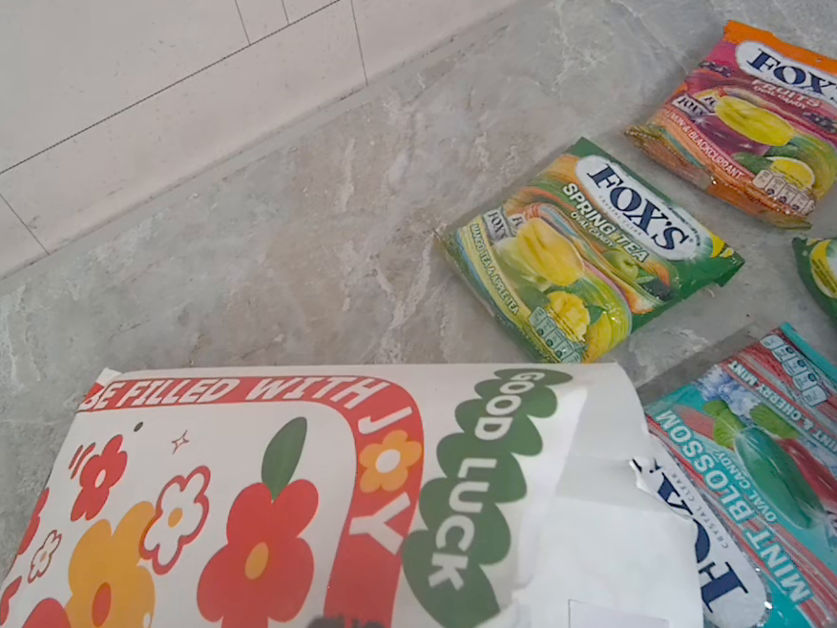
Looking at this photo, what's the depth of the green packet at column 585, row 255?
Options: 41 cm | 89 cm
Answer:
41 cm
Any idea how wide the green packet at column 585, row 255 is?
Options: 10 cm | 15 cm
Answer:
15 cm
Please tell me the depth of the orange packet at column 769, row 119 as seen from the camera.
Options: 73 cm | 43 cm
Answer:
43 cm
